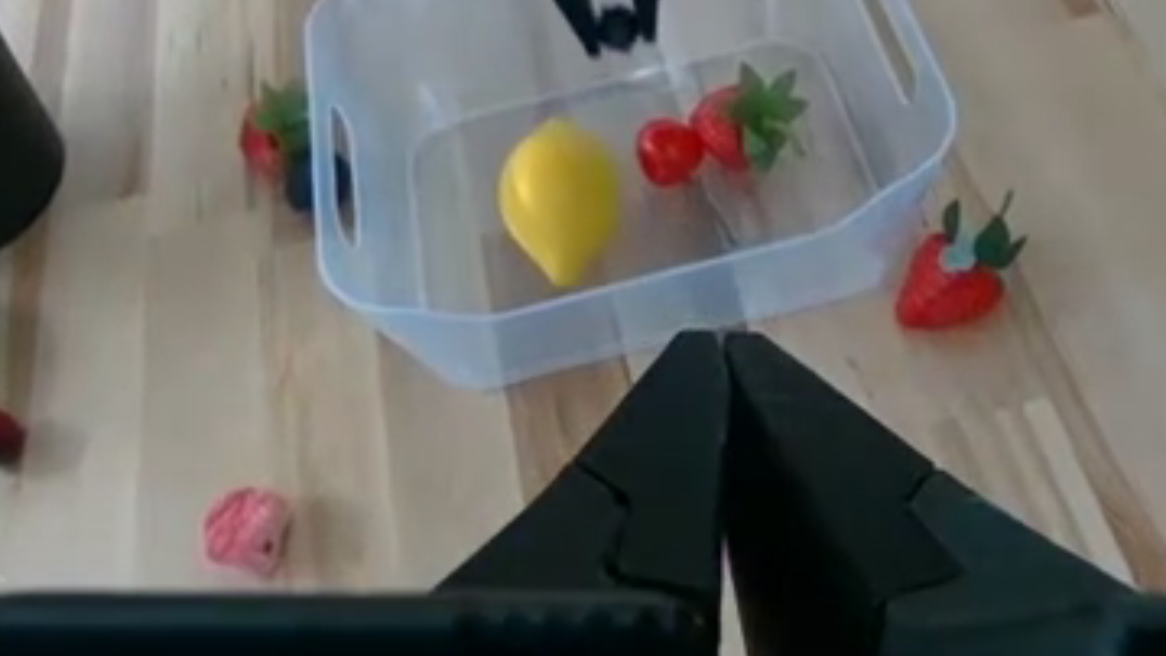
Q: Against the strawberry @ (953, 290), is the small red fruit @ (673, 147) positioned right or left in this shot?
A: Left
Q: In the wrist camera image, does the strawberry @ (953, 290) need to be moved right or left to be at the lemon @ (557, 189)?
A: Left
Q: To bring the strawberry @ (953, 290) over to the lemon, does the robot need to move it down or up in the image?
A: Up
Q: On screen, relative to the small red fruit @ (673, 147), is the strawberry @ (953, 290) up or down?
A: Down
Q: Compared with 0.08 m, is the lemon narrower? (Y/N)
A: Y
